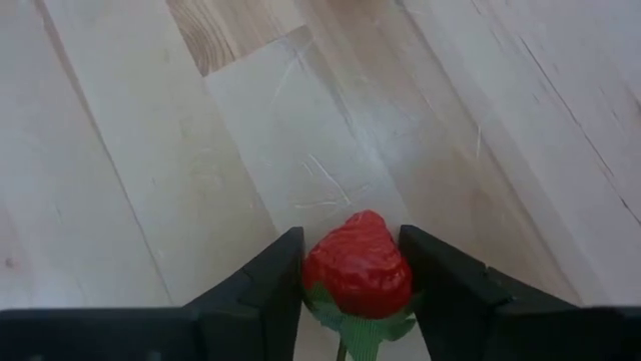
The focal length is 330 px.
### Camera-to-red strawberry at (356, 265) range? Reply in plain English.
Approximately 0.085 meters.

